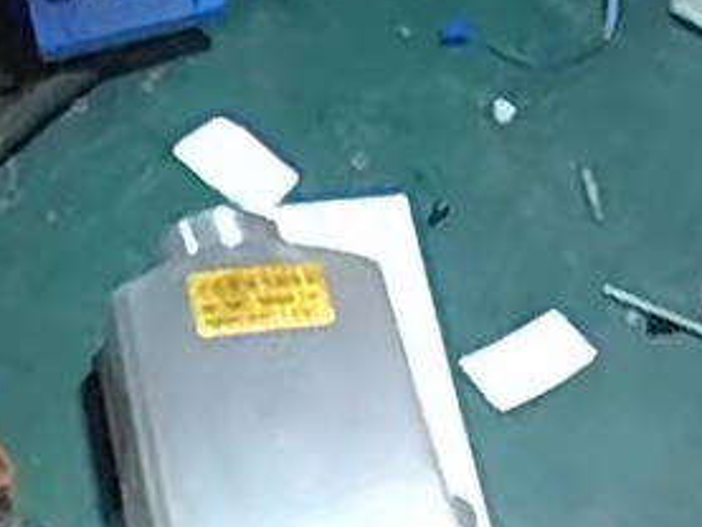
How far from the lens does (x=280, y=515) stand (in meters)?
0.738

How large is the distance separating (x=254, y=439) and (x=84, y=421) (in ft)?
0.381

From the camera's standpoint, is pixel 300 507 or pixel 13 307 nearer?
pixel 300 507

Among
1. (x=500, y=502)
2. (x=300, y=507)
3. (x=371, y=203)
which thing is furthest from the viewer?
(x=371, y=203)

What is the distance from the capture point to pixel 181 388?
74.9 centimetres

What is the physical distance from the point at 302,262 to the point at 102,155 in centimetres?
17.1

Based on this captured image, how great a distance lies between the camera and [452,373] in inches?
33.66

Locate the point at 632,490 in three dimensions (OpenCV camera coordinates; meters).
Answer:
(0.137, 0.110, 0.834)

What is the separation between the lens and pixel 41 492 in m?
0.808

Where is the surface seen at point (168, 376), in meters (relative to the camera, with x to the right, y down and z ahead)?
(-0.081, 0.050, 0.752)

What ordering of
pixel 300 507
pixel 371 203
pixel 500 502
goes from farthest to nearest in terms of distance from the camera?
pixel 371 203 → pixel 500 502 → pixel 300 507

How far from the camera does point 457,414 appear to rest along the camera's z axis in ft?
2.745

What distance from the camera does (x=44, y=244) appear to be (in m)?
0.884

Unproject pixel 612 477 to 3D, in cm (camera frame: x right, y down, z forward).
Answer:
(12.7, 10.4, 83.6)

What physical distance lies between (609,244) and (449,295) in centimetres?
9.1

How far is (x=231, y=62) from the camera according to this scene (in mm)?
980

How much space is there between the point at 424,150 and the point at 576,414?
0.187 m

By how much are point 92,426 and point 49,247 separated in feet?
0.363

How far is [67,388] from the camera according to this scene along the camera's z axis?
82.8 cm

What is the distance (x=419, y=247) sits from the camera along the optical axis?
0.917 meters

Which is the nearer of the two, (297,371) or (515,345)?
(297,371)

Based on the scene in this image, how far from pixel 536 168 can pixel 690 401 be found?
0.528 feet
